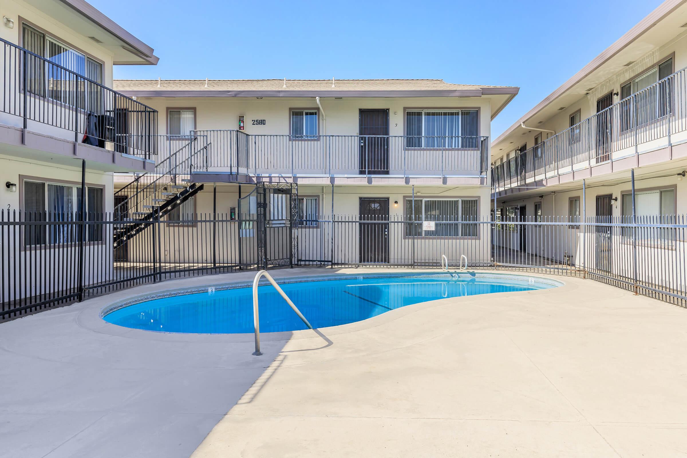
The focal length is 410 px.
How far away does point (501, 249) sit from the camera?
17.8 metres

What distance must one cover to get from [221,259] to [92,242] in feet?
16.7

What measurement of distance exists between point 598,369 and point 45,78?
11.4 meters

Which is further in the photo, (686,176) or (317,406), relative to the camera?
(686,176)

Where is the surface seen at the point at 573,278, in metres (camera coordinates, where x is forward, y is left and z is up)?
(11.62, -6.57, -1.40)

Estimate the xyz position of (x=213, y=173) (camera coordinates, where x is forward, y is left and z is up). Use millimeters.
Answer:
(12898, 4105, 1747)

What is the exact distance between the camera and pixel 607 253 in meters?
12.6

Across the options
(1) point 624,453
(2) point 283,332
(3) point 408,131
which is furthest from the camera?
(3) point 408,131

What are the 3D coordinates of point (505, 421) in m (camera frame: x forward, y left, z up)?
(3.24, -1.29, -1.53)

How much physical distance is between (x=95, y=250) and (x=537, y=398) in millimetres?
10854

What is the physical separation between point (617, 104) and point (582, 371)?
9852 mm

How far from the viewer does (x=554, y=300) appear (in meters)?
8.17

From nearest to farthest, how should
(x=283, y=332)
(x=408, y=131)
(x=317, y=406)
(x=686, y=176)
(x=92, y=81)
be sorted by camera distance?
(x=317, y=406)
(x=283, y=332)
(x=92, y=81)
(x=686, y=176)
(x=408, y=131)

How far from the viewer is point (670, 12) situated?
27.1 feet

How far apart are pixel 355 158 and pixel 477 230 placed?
17.1 ft

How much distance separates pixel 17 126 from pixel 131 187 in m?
6.87

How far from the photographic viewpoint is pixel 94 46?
1057 cm

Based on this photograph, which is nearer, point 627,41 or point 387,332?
point 387,332

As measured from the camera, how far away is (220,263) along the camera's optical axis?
14.4m

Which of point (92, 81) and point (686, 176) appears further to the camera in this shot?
point (686, 176)

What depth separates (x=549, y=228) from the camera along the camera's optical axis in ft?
57.1

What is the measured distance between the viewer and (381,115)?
15.2 m

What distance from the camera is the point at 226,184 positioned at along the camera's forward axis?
13891mm
